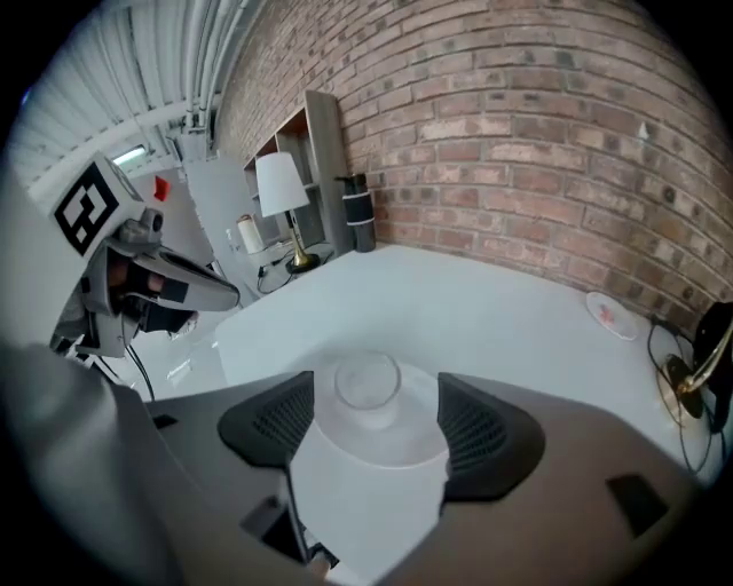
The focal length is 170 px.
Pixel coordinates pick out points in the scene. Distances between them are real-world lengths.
**What's the length of the vector from the spot at pixel (488, 247) to the spot at pixel (290, 424)?**
Around 51.7 centimeters, point to point.

**depth of the spot at pixel (364, 280)**
It's about 42.4 centimeters away.

**Do you have the dish in sight?**
Yes.

